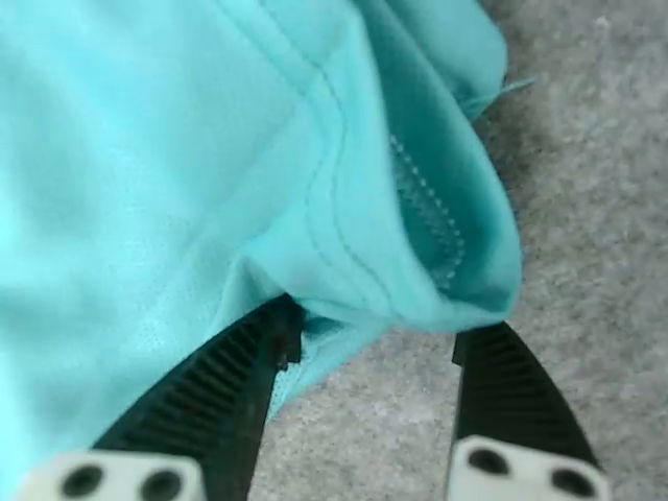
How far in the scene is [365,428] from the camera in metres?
0.16

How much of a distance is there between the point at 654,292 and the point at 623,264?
0.042 feet

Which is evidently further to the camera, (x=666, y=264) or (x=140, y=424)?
(x=666, y=264)

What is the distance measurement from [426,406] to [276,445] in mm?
59

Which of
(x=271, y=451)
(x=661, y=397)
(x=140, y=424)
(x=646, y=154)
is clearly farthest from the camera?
(x=271, y=451)

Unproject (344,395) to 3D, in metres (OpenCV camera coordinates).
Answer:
(0.006, 0.050, 0.159)

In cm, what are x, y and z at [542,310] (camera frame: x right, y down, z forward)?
(6.1, 1.9, 13.5)

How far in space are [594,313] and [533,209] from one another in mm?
37

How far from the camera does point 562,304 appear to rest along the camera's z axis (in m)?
0.13

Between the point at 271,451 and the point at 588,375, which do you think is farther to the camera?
the point at 271,451

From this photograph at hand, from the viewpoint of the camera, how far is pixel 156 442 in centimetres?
8.4

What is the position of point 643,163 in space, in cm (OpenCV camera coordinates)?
(7.5, -2.0, 11.3)

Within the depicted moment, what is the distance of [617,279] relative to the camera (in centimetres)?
12.7

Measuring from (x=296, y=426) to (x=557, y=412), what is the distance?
0.10 m

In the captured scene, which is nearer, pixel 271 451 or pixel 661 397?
pixel 661 397

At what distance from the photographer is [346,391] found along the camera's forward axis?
159 millimetres

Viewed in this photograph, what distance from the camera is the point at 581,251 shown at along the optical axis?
0.411 ft

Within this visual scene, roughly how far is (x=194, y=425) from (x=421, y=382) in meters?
0.09

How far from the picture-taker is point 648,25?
10.1cm

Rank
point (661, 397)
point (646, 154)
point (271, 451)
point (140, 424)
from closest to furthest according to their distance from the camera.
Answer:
1. point (140, 424)
2. point (646, 154)
3. point (661, 397)
4. point (271, 451)

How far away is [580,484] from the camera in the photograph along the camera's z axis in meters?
0.07

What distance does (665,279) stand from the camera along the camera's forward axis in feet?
0.41

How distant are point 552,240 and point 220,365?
0.294ft
